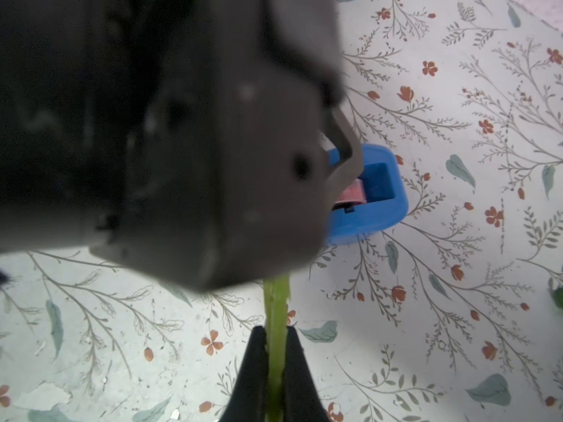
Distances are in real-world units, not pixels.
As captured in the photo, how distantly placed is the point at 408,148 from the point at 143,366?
10.28 inches

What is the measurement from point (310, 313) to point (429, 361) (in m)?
0.094

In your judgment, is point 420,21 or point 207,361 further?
point 420,21

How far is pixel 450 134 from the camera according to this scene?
22.2 cm

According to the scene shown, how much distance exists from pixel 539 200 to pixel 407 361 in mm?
182

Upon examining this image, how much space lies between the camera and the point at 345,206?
145 mm

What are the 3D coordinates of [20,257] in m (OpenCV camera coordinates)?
(-0.185, 0.030, 0.161)

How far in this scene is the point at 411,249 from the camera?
19.5 centimetres

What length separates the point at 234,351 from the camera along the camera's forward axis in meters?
0.166

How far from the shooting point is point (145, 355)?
15.9 centimetres

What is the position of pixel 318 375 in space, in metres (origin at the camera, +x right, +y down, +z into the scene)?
(0.025, 0.108, 0.169)

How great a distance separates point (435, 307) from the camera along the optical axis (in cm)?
18.8

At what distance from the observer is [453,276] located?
19.5 centimetres

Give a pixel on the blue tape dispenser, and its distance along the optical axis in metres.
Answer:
(374, 197), 0.156 metres

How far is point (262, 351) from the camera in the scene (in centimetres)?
7.9

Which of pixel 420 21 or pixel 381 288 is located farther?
pixel 420 21

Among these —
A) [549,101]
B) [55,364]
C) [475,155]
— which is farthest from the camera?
[549,101]

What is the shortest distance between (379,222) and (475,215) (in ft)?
0.407
